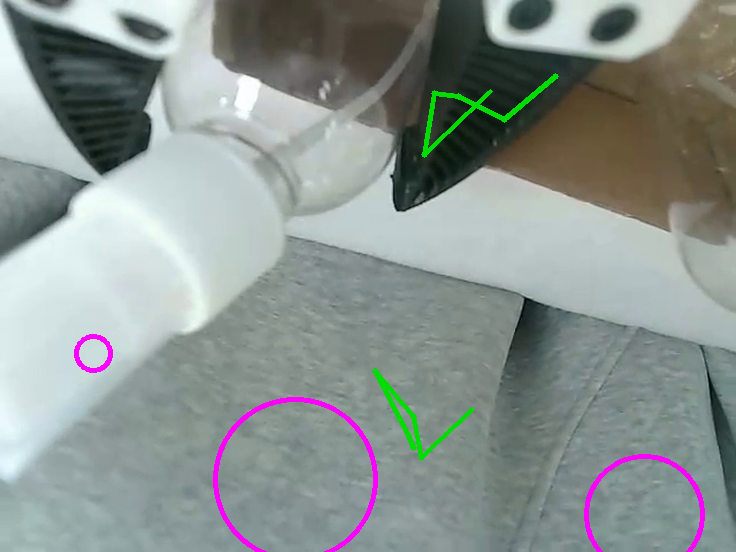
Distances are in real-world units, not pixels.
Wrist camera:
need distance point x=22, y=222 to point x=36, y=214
0.7 centimeters
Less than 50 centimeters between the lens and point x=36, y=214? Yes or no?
yes
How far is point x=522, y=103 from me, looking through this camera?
9.0 centimeters
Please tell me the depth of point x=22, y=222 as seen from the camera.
24.8 centimeters
